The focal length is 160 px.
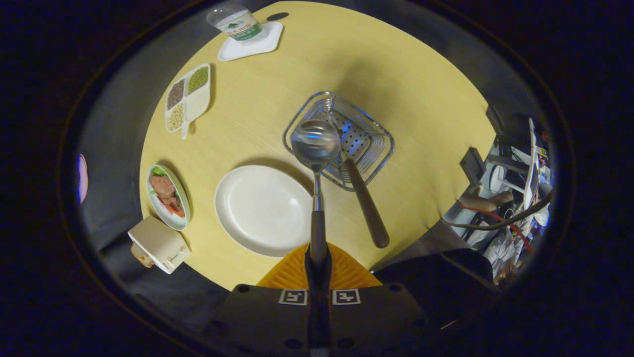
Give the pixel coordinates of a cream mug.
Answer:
(157, 244)

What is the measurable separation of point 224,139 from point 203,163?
0.260ft

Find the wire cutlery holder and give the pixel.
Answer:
(369, 131)

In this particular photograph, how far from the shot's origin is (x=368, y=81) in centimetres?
20.6

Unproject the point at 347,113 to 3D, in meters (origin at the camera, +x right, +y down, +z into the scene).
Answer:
(0.040, -0.120, 0.214)

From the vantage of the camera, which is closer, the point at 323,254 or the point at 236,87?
the point at 323,254

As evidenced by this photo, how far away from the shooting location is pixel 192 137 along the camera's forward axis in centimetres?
25.0

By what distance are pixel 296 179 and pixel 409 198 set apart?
0.659 feet

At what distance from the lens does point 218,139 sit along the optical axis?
25.1 centimetres

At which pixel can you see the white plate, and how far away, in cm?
(262, 208), 28.1 cm

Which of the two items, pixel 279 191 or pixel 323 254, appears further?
pixel 279 191

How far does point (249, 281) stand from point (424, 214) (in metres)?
0.524

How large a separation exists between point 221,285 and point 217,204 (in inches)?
19.51

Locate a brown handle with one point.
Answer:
[366, 203]

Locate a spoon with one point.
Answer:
(315, 144)

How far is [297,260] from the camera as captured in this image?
0.353ft

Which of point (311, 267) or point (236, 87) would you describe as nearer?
point (311, 267)

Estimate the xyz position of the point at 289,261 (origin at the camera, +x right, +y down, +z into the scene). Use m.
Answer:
(-0.023, 0.064, 0.105)

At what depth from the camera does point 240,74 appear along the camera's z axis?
208 mm

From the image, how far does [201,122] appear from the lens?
0.240 meters

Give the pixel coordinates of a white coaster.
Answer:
[267,41]

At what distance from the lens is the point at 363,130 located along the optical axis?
0.227 metres

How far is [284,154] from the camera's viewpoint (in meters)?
0.256
